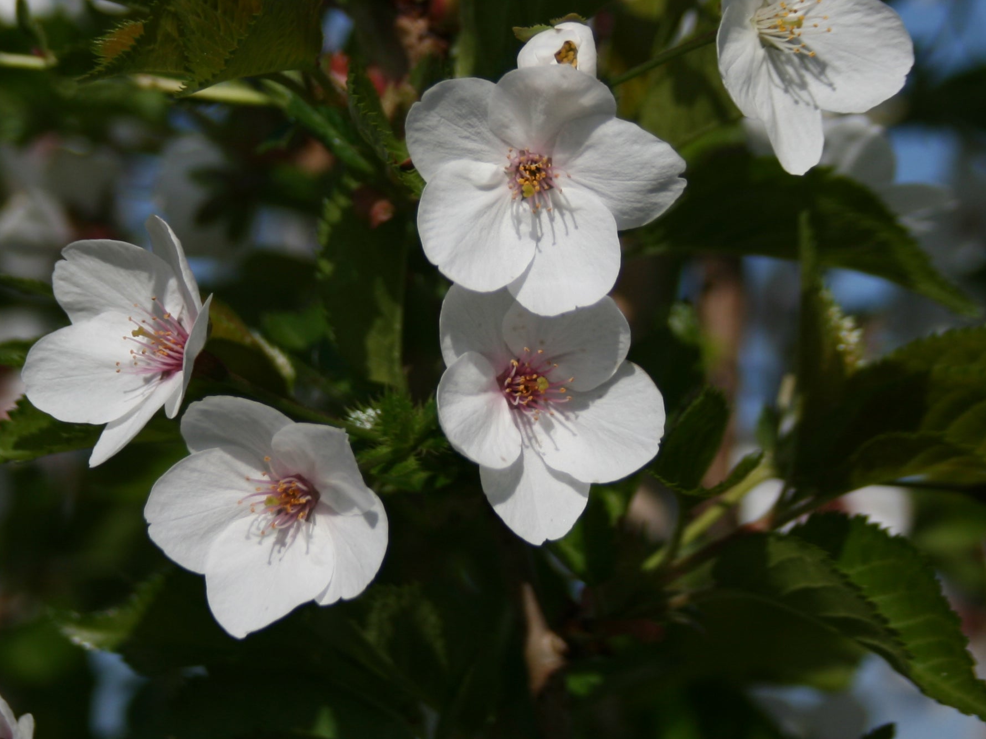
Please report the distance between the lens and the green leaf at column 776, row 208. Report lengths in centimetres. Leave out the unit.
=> 27.3
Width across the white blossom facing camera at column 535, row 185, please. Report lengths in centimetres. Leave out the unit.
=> 2.9
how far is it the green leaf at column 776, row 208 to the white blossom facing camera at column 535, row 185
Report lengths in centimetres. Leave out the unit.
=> 5.2
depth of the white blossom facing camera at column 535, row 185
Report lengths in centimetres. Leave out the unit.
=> 23.3
